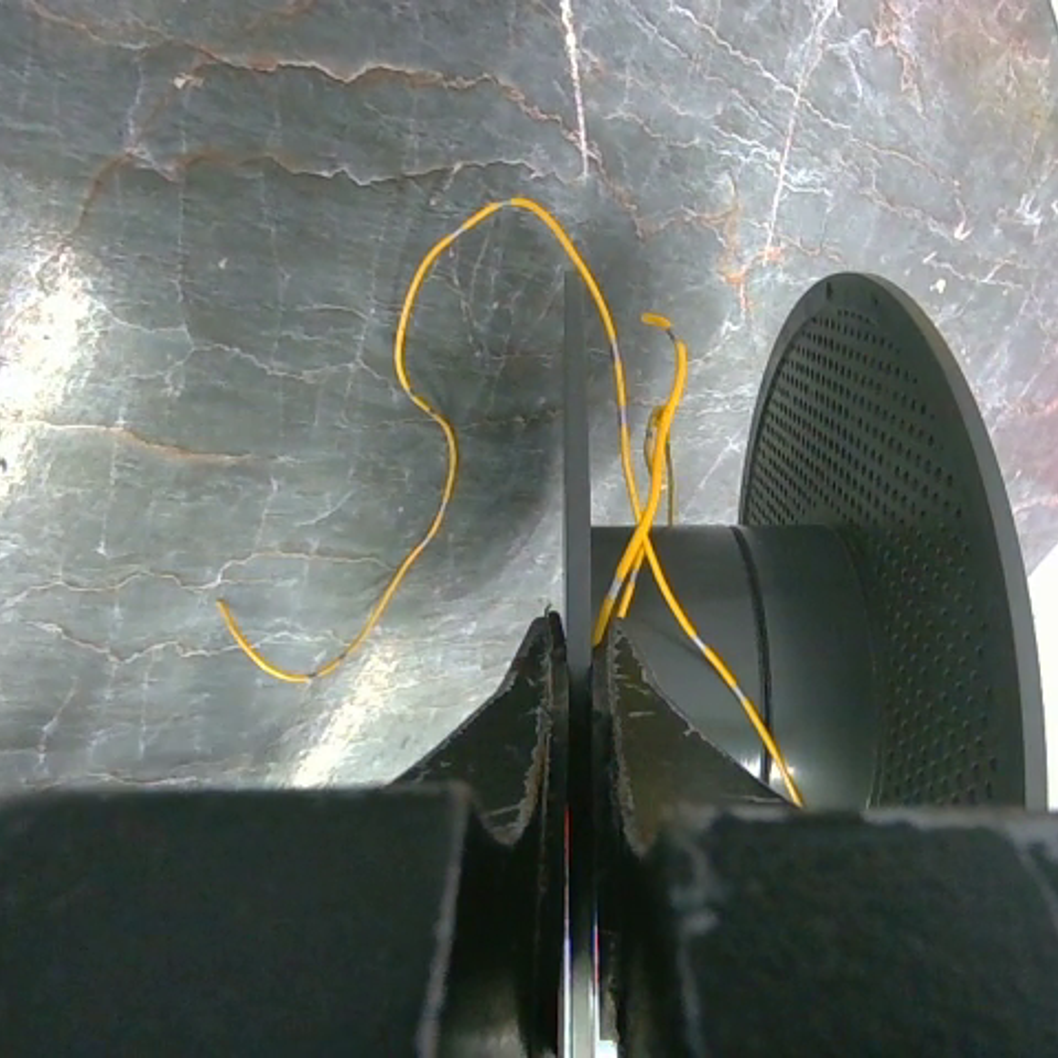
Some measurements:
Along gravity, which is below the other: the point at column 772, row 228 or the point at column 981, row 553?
It's the point at column 772, row 228.

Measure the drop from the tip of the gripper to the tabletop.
The drop is 0.113 meters.

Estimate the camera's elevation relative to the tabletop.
The camera is at 0.187 meters.

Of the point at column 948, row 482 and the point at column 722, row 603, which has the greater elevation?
The point at column 948, row 482 is higher.

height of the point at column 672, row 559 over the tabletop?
It's 0.095 meters up.

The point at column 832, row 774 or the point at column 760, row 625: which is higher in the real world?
It's the point at column 832, row 774.

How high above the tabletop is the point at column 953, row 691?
It's 0.158 meters up.

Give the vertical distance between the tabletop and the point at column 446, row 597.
It's 0.000 meters up.

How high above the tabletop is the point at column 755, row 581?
Its height is 0.110 meters.

